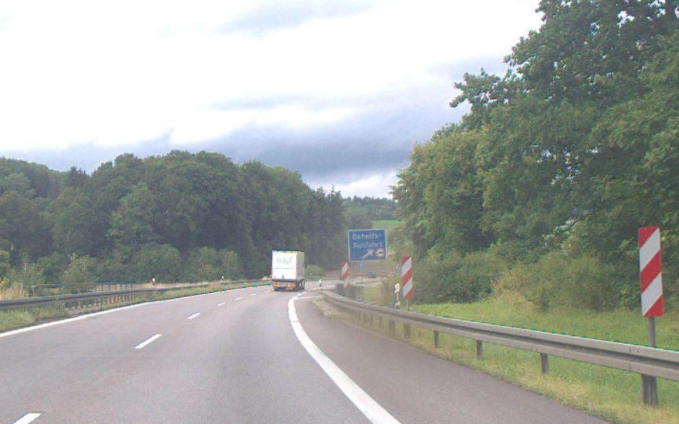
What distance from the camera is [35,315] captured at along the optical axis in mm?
37673

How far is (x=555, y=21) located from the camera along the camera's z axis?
3931 cm

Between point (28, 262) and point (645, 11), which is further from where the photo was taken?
point (28, 262)

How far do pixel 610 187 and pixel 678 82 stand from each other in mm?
2743

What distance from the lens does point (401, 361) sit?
22005mm

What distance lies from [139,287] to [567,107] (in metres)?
45.2

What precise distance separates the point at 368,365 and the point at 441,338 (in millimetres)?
7346

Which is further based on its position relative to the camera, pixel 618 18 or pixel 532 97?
pixel 618 18

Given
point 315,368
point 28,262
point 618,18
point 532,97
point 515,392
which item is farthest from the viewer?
point 28,262

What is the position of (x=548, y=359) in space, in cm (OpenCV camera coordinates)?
(313, 213, 1761)

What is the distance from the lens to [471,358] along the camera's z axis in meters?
20.8

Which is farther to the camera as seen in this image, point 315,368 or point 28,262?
point 28,262

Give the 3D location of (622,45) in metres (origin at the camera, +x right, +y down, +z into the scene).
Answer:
(7.20, -4.05, 30.50)

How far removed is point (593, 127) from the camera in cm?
2999

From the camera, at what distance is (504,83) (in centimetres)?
3396

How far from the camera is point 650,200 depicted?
28.7m

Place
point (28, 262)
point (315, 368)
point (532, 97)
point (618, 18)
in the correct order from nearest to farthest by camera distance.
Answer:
point (315, 368) → point (532, 97) → point (618, 18) → point (28, 262)

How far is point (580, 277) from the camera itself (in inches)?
1448

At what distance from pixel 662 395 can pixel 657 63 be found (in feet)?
55.1

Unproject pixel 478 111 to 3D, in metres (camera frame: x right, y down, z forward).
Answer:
(4.00, -2.75, 34.11)

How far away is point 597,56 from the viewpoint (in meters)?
34.4

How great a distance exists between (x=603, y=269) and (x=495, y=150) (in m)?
7.03

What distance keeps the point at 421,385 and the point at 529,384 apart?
1525 millimetres
